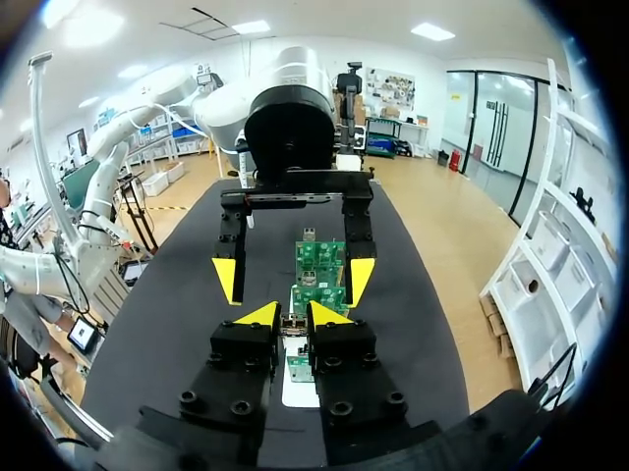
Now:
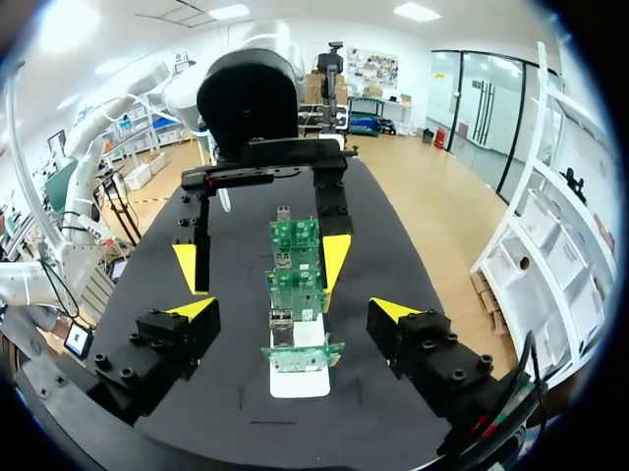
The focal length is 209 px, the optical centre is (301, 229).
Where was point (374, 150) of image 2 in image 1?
[391, 172]
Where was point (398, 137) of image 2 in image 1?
[414, 159]
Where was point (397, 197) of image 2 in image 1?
[411, 220]
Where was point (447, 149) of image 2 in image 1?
[462, 171]
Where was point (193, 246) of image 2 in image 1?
[233, 261]
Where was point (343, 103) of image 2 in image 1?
[361, 124]
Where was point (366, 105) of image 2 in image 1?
[383, 126]
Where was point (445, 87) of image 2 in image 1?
[460, 109]
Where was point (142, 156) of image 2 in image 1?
[161, 163]
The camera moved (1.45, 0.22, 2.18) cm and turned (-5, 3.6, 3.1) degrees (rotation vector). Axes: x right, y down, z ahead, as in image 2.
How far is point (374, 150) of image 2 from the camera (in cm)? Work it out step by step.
Match in image 1: (391, 172)
Lens distortion: too large to triangulate
Depth by eye: about 282.0 cm
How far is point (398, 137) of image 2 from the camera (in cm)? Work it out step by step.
Match in image 1: (414, 159)
Lens distortion: too large to triangulate
Depth by eye: about 344.1 cm
